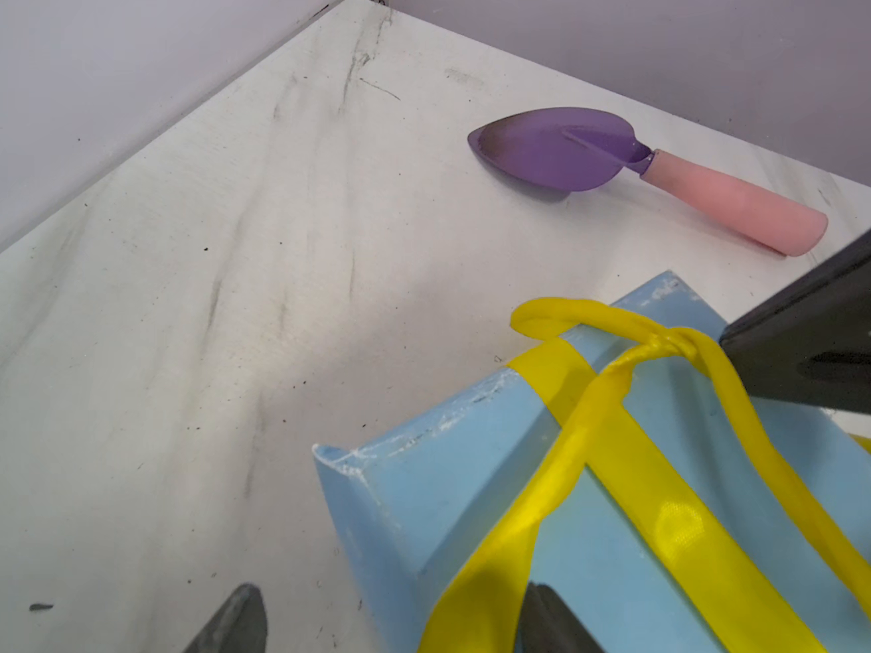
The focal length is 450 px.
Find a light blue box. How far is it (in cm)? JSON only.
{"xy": [418, 493], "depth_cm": 11.0}
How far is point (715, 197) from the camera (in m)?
0.260
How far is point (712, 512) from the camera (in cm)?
11.0
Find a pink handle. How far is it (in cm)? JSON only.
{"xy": [750, 208], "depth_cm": 25.7}
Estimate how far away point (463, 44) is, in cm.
36.9
